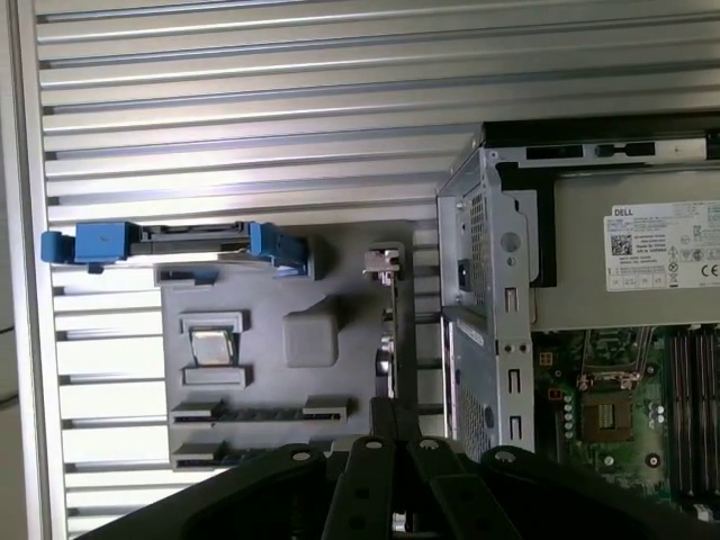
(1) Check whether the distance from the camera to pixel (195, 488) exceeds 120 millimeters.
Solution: No
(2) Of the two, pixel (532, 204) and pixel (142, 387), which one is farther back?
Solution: Pixel (142, 387), I'd say.
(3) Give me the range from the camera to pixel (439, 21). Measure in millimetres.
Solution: 374 millimeters, roughly.
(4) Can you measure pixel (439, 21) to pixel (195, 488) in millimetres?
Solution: Looks like 396 millimeters.
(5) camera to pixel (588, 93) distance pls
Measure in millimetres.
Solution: Roughly 370 millimeters from the viewpoint.
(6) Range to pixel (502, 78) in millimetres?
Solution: Roughly 372 millimeters.
